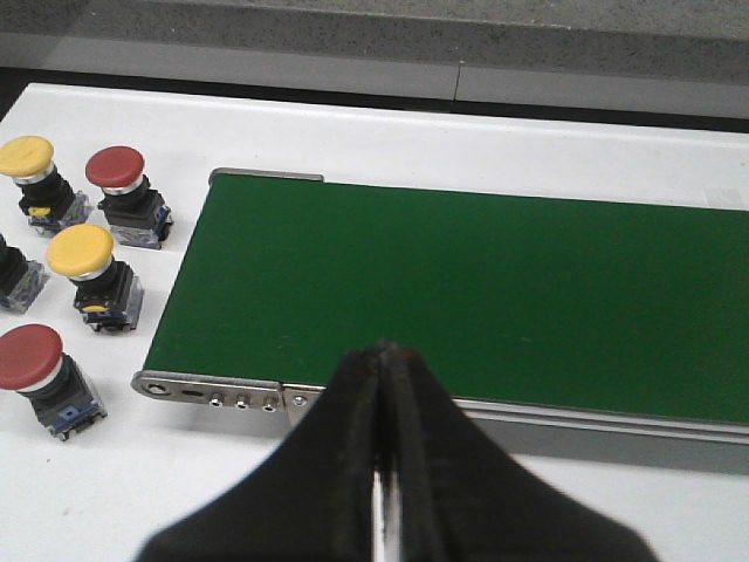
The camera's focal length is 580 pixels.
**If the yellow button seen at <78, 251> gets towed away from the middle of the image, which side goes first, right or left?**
left

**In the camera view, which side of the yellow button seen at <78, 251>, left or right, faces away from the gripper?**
left

